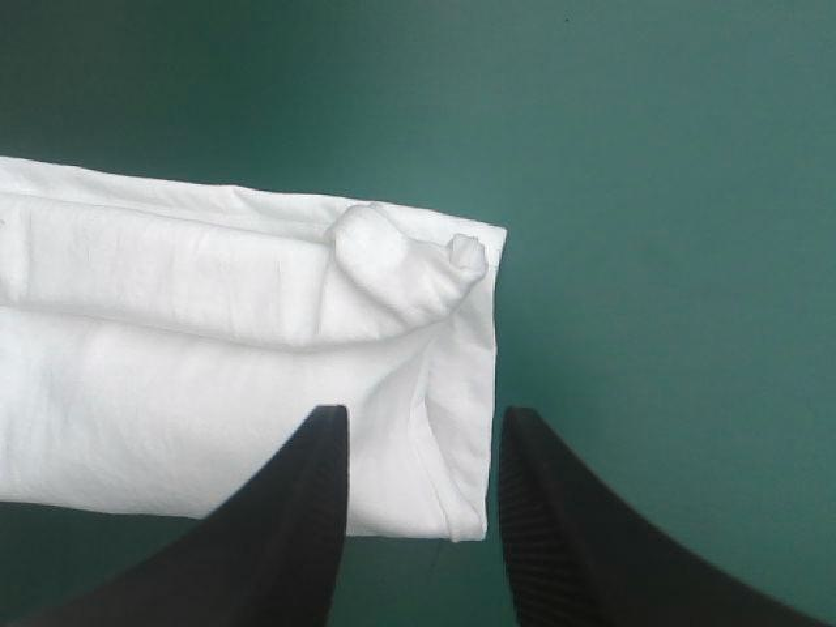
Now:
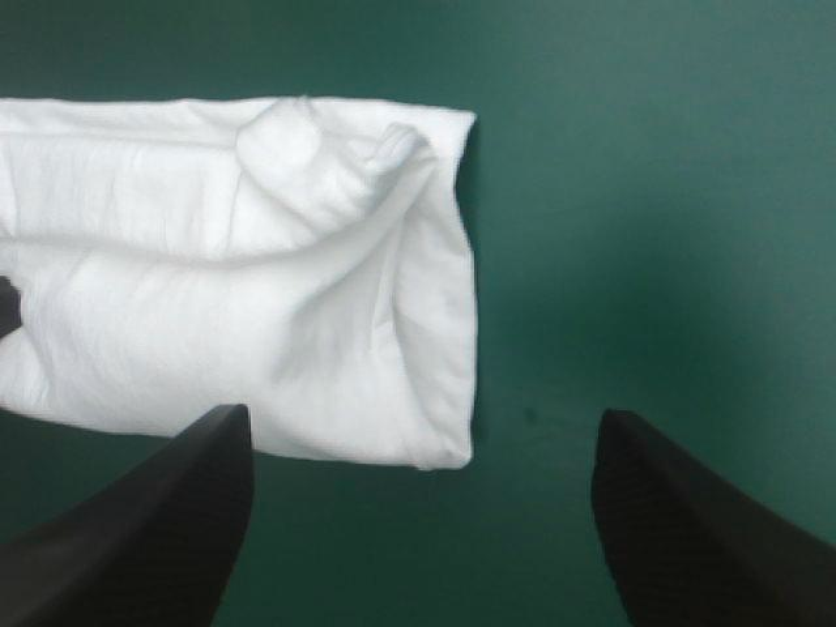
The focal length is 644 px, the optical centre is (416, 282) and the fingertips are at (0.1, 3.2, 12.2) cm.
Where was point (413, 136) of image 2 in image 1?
[480, 247]
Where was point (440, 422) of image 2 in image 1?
[467, 498]
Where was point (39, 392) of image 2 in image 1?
[23, 472]
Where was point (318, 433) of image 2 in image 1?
[373, 506]
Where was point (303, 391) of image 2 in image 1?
[362, 468]
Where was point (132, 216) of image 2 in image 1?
[192, 296]
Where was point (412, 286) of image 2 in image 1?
[440, 373]
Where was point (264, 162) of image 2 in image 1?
[362, 261]
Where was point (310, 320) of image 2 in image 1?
[373, 402]
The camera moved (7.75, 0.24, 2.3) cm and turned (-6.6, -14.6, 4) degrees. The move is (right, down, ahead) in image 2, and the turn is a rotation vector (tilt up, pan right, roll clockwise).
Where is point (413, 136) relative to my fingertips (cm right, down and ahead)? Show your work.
Same point in image 1: (480, 247)
Lens distortion: small
Corrected for the turn = (480, 247) rotated by (6.6, 14.6, -4) degrees = (651, 156)
Shift in x = 651 - 413 = 238 px
Pixels from centre = 651 - 416 = 235 px
Depth = (focal length * move right - pixels from centre * move ahead) / shift = (644 * 7.75 - 235 * 2.3) / 238 = (4991 - 540.5) / 238 = 4450.5 / 238 = 18.7 cm
Right of the camera = (x - centre x) * depth / focal length = (413 - 416) * 18.7 / 644 = -0.1 cm
Down from the camera = (y - centre y) * depth / focal length = (136 - 282) * 18.7 / 644 = -4.2 cm
Offset = (right, down, depth) - fingertips = (-0.1, -4.2, 18.7) - (0.1, 3.2, 12.2) = (-0.2, -7.4, 6.5) cm
Would the fingertips close on that exact spot? no
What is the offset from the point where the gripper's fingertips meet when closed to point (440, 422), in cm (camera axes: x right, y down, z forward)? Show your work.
Same point in image 1: (467, 498)
Lens distortion: small
Corrected for the turn = (467, 498) rotated by (6.6, 14.6, -4) degrees = (648, 418)
Shift in x = 648 - 440 = 208 px
Pixels from centre = 648 - 416 = 232 px
Depth = (focal length * move right - pixels from centre * move ahead) / shift = (644 * 7.75 - 232 * 2.3) / 208 = (4991 - 533.6) / 208 = 4457.4 / 208 = 21.4 cm
Right of the camera = (x - centre x) * depth / focal length = (440 - 416) * 21.4 / 644 = 0.8 cm
Down from the camera = (y - centre y) * depth / focal length = (422 - 282) * 21.4 / 644 = 4.7 cm
Offset = (right, down, depth) - fingertips = (0.8, 4.7, 21.4) - (0.1, 3.2, 12.2) = (0.7, 1.5, 9.2) cm
Would the fingertips close on that exact spot? no
